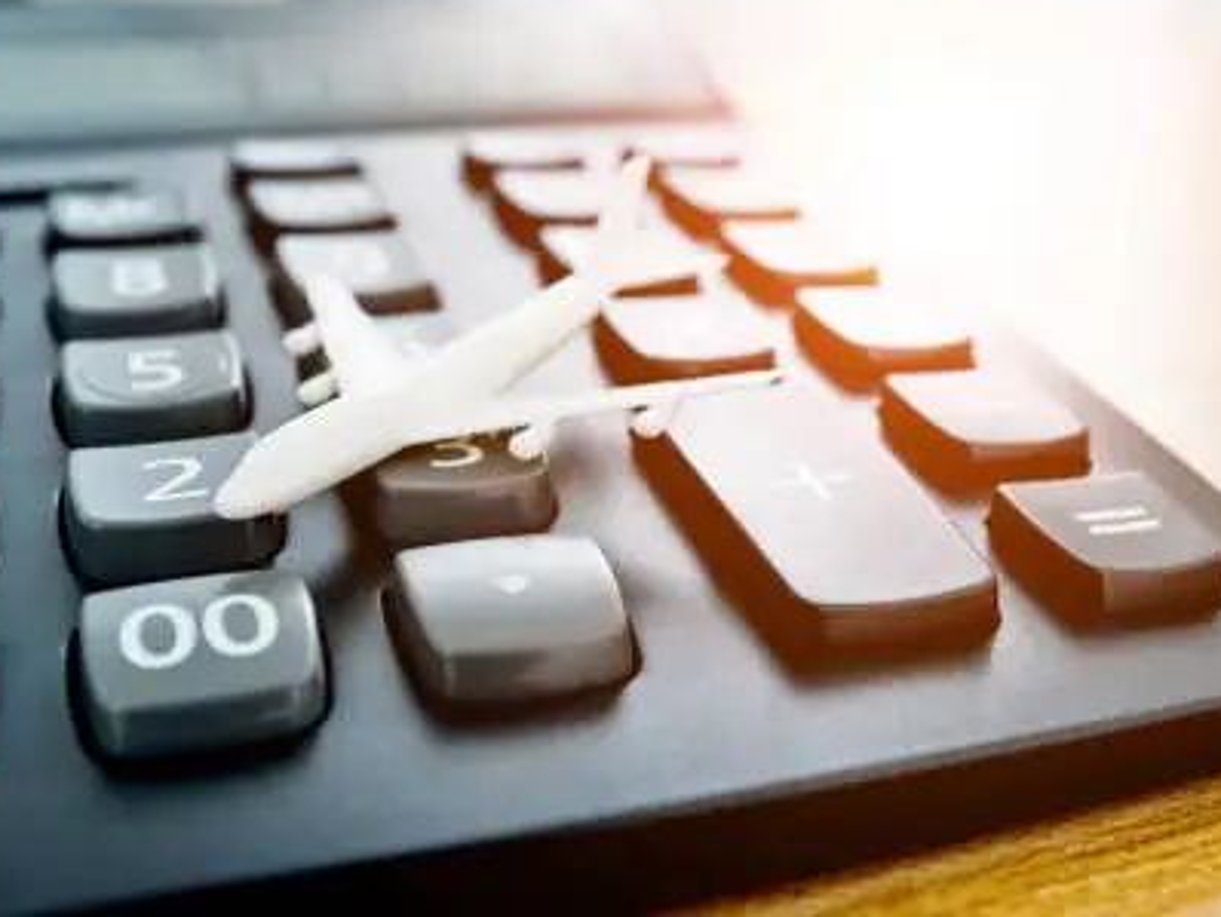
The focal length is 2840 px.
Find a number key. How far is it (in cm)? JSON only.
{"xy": [197, 663], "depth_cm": 15.5}
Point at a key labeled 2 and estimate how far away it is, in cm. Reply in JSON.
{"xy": [161, 513], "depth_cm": 16.9}
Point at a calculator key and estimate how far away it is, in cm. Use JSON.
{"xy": [823, 519], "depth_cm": 17.5}
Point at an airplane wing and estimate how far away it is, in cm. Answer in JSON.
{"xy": [578, 406], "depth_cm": 18.3}
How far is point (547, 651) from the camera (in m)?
0.160
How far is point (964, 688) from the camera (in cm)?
16.4
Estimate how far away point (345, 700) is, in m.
0.159
